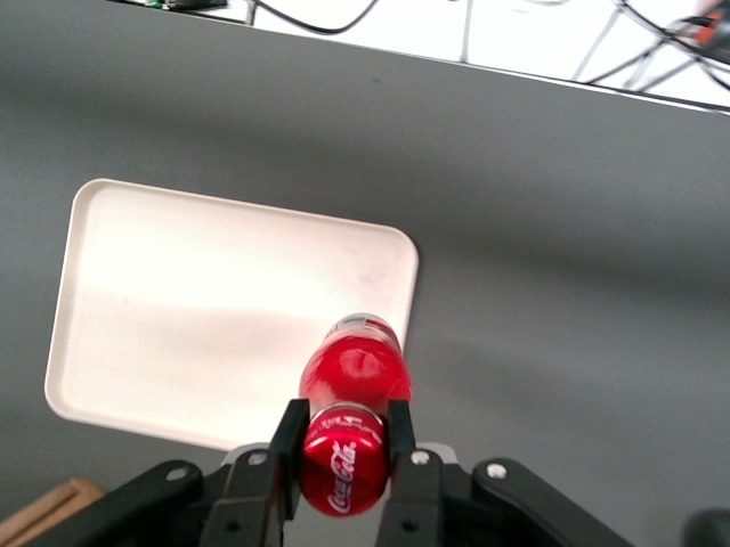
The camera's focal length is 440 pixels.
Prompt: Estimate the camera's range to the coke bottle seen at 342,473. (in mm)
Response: 123mm.

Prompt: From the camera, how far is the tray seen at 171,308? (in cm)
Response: 47.6cm.

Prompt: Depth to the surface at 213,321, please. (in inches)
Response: 18.7in.

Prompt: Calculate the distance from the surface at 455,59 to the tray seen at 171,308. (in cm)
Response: 41.4cm.

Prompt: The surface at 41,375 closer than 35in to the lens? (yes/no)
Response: Yes.

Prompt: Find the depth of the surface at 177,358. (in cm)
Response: 47.6cm.

